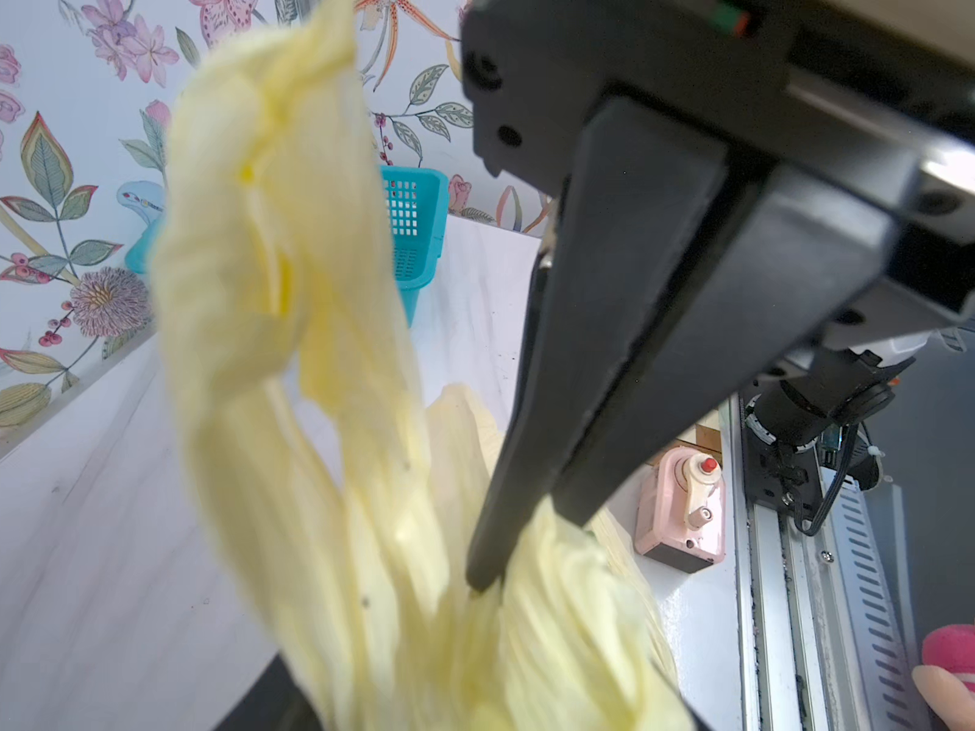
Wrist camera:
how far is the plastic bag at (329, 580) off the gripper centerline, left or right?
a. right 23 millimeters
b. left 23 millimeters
b
